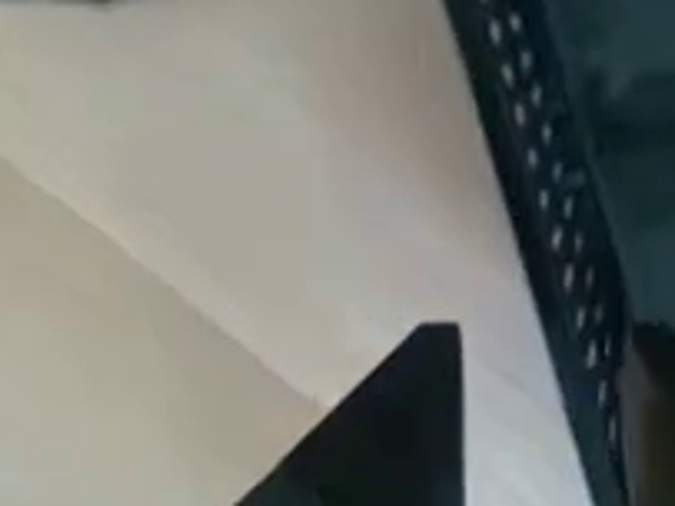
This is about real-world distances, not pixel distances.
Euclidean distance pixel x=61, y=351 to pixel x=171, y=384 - 2.5 centimetres
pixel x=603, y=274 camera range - 20.2 centimetres
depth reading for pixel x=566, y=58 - 20.8 centimetres
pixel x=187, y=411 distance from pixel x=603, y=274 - 9.4 centimetres
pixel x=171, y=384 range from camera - 23.4 centimetres
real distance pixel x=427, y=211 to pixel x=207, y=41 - 5.7 centimetres
